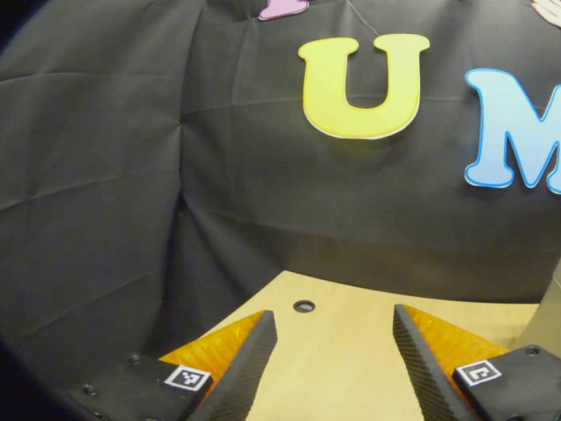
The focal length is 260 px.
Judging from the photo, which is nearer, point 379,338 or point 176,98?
point 379,338

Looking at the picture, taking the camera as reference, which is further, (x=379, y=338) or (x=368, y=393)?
(x=379, y=338)

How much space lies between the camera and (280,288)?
74.4cm

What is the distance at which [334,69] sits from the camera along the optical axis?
54.6 centimetres

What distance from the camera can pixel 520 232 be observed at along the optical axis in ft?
1.190

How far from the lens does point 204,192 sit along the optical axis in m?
0.888

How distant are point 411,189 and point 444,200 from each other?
0.279ft

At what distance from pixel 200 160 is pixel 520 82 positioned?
99.5 centimetres

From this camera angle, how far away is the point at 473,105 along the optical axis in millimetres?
402

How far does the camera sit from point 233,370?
83mm

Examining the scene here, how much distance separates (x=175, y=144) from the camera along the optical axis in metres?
0.882

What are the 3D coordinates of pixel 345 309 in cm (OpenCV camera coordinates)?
(16.2, 30.5, 62.0)

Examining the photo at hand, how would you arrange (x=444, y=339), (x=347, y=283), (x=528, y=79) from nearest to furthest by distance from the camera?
(x=444, y=339) < (x=528, y=79) < (x=347, y=283)

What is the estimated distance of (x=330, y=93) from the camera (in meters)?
0.565

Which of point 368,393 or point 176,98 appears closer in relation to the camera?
point 368,393

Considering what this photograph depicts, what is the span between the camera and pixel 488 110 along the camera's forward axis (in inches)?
14.57

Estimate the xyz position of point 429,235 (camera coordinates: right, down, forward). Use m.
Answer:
(0.352, 0.071, 0.529)

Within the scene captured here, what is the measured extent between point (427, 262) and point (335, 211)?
28.6 centimetres

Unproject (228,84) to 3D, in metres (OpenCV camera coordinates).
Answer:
(-0.194, -0.467, 0.741)

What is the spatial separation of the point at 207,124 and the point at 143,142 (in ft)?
0.785

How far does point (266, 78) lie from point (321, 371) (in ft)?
2.812

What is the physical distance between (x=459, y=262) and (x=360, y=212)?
0.295m

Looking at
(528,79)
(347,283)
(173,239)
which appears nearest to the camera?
(528,79)
